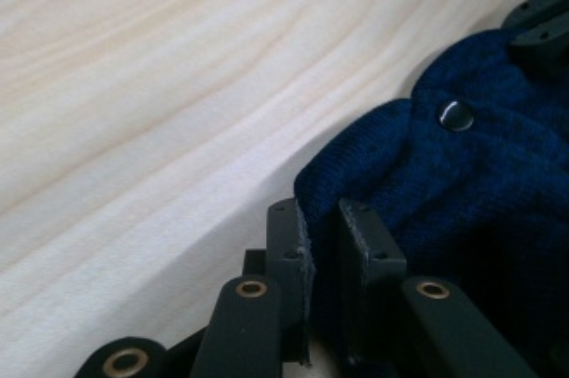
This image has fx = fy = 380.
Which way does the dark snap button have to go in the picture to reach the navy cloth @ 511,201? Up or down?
Down.

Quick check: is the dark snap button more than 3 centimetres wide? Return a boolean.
False

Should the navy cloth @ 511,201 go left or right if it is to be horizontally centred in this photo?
Left.

